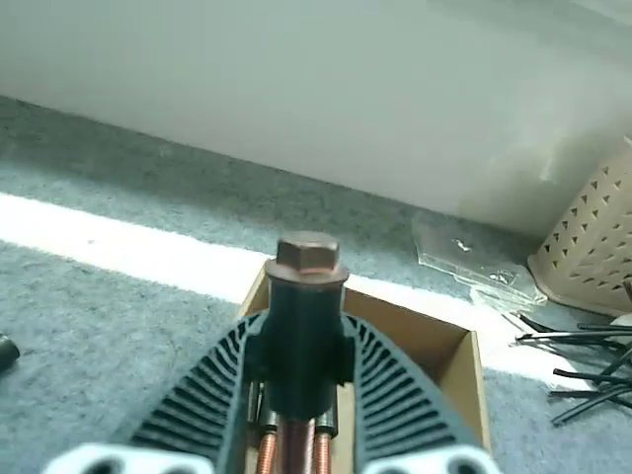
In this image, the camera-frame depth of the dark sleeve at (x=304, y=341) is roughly 4 inches.
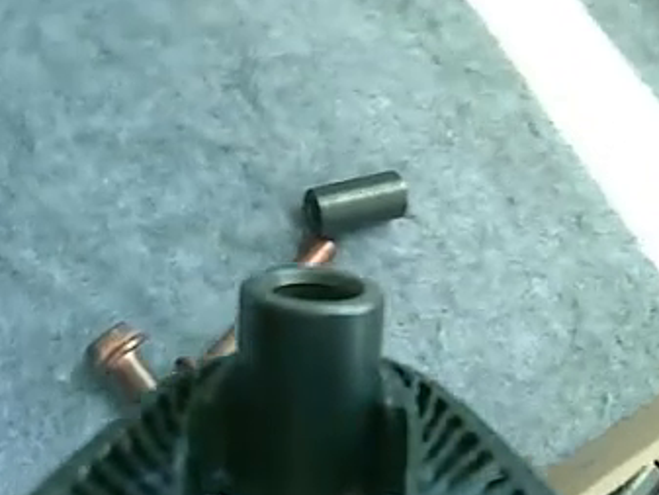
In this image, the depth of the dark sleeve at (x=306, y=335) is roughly 4 inches.
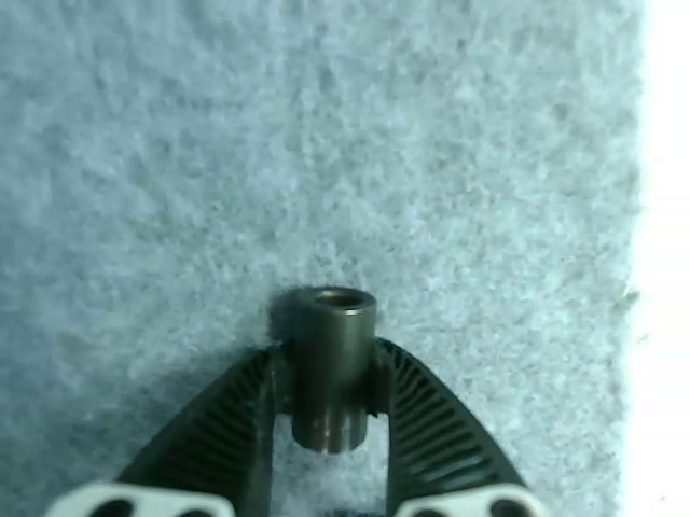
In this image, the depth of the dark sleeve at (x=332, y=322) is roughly 4 inches.
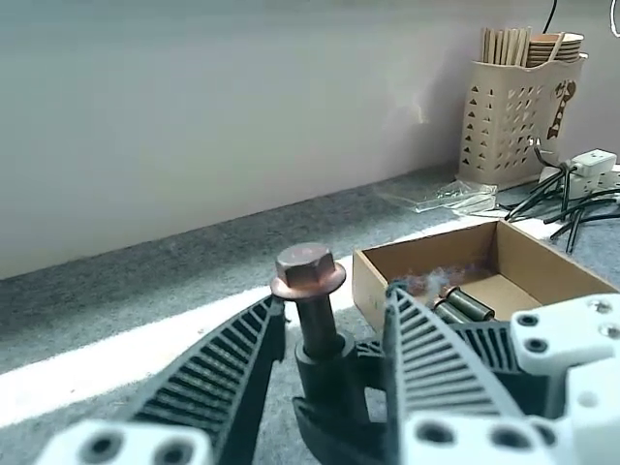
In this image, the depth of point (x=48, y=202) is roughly 17 inches.
